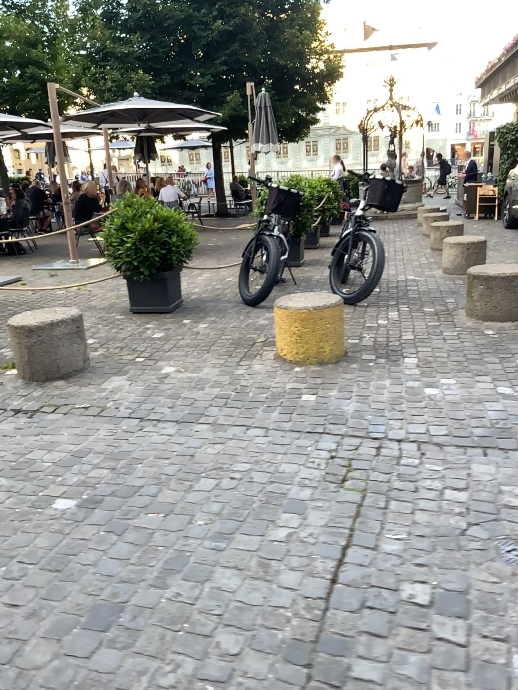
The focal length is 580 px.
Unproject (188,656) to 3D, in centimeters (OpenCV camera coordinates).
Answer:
(-20, 87, 162)

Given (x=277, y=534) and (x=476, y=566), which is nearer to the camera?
(x=476, y=566)

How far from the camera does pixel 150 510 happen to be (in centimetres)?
235

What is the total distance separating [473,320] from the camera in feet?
15.7

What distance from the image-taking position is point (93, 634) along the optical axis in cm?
171

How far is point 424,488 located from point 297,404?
1107mm

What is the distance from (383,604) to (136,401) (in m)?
2.16

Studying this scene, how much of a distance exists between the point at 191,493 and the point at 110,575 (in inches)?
22.5

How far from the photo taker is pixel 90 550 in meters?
2.10

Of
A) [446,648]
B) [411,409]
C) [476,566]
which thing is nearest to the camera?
[446,648]

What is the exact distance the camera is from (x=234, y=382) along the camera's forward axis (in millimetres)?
3776

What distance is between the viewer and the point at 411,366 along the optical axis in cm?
390

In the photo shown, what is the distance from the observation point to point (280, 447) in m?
2.87

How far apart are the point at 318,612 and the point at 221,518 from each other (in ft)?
2.09

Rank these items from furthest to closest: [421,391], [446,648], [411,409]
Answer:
[421,391]
[411,409]
[446,648]

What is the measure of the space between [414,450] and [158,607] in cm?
146

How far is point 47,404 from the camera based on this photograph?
3.60 m

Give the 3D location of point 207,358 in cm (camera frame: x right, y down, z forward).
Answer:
(-38, 10, 429)

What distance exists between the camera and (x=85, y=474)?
2.67 meters

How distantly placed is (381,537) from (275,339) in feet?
6.85

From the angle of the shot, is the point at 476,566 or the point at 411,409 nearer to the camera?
the point at 476,566

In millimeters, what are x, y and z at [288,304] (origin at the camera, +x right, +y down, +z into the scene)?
(209, -284, 4032)
